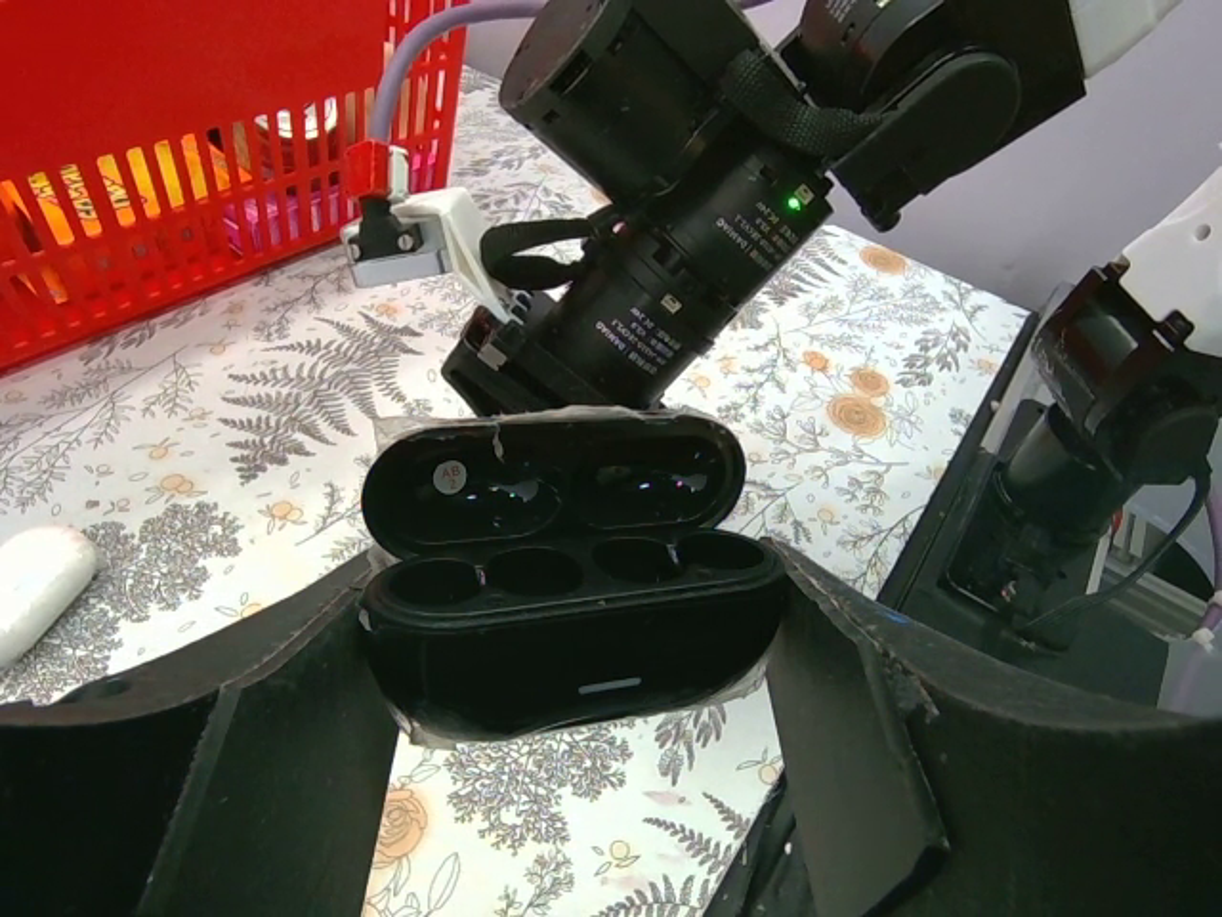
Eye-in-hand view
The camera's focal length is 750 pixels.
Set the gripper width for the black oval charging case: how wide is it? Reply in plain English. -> The black oval charging case: about 0.063 meters.
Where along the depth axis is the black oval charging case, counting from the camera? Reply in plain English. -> It's 0.113 meters away.
